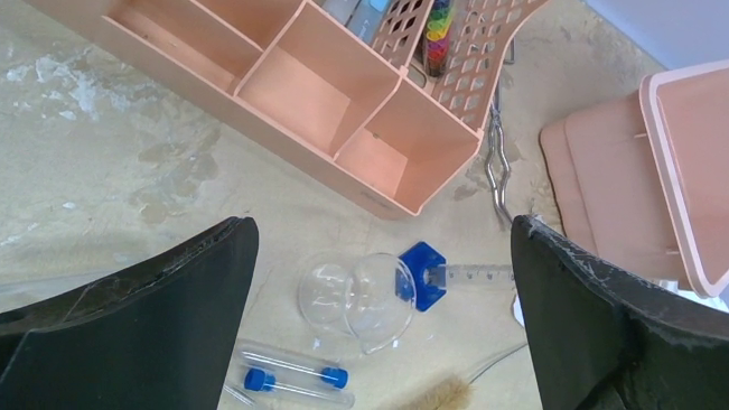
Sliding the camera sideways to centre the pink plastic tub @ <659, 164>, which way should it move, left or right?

right

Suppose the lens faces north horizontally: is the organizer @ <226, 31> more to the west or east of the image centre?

west

